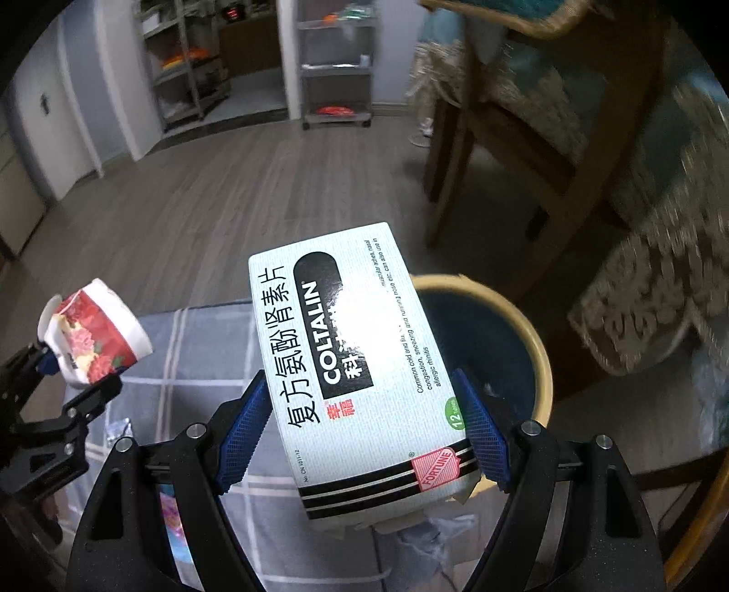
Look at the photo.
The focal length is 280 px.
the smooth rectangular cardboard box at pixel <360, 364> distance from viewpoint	104 millimetres
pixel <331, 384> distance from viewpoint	101 millimetres
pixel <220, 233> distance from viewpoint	773 millimetres
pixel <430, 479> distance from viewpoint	86 millimetres
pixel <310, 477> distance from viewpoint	87 millimetres
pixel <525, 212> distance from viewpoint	861 millimetres
